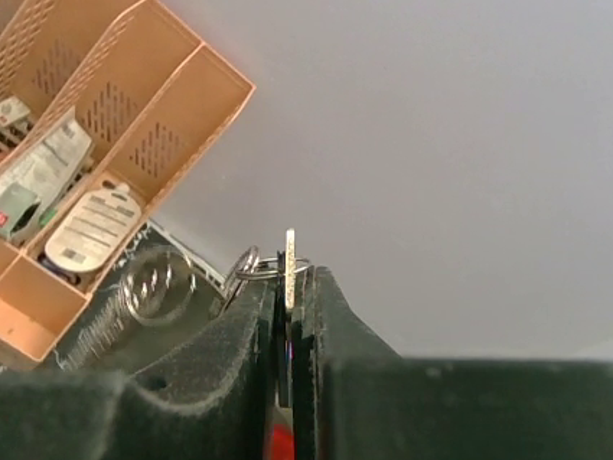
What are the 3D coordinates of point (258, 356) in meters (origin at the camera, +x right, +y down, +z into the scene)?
(-0.008, 0.020, 0.092)

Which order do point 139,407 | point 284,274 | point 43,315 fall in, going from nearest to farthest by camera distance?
point 139,407, point 284,274, point 43,315

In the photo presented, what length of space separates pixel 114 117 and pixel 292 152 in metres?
0.244

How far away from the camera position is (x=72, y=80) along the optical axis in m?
0.627

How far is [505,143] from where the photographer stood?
682 mm

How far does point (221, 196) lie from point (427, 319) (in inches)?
14.12

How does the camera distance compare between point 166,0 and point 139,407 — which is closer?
point 139,407

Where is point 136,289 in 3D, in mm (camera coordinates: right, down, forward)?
(-226, 78, 762)

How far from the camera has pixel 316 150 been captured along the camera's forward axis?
754 mm

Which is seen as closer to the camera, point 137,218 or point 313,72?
point 313,72

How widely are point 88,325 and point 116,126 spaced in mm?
269

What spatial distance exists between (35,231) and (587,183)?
0.663 meters

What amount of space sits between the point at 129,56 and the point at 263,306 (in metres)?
0.668

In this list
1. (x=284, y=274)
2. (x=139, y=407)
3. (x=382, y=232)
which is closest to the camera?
(x=139, y=407)

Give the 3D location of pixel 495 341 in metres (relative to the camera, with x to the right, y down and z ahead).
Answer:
(0.283, 0.166, 0.846)

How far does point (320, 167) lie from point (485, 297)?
30.1 cm

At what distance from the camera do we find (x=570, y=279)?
756mm

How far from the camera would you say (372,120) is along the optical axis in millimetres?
712

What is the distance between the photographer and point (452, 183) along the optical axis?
729 mm

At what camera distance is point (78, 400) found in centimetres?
3.3

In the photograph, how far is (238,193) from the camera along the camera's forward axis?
32.36 inches

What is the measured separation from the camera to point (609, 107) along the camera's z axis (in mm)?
628

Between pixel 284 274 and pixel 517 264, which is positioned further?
pixel 517 264
